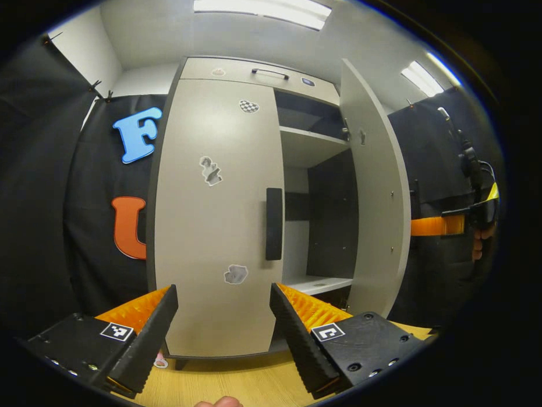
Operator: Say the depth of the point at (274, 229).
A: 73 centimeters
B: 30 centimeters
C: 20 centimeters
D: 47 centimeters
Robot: B
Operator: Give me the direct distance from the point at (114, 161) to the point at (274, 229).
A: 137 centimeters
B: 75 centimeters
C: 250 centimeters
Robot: B
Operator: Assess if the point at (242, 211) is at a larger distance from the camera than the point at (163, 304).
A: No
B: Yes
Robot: B
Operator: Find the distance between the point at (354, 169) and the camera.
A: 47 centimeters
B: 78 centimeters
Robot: A
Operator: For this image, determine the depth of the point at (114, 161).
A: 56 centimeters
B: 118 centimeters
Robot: A
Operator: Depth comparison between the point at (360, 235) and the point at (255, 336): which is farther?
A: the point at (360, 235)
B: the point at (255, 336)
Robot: A
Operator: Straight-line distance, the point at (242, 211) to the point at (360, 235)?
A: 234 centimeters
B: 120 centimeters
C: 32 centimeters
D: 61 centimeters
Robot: C
